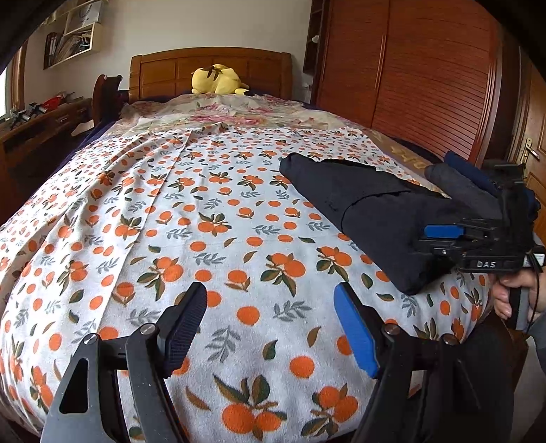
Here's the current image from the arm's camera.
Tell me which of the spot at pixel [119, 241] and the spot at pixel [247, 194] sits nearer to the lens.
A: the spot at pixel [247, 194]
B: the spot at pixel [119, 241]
B
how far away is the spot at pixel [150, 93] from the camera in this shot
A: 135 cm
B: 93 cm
A
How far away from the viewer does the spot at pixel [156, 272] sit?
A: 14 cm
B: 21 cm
B
